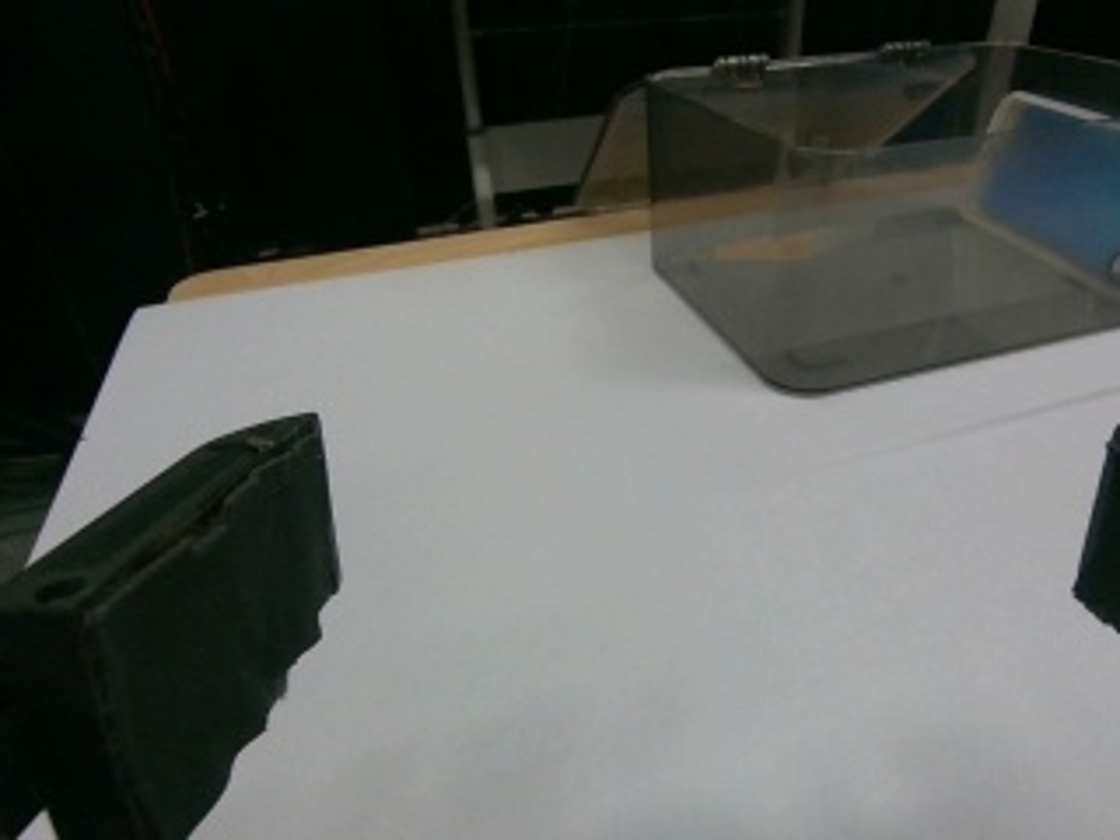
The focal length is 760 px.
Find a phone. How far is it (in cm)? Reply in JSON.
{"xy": [1097, 187], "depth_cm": 30.2}
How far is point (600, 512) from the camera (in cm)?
25.6
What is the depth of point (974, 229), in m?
0.292
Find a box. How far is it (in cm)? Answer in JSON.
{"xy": [939, 204], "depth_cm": 27.9}
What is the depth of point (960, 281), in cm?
30.4
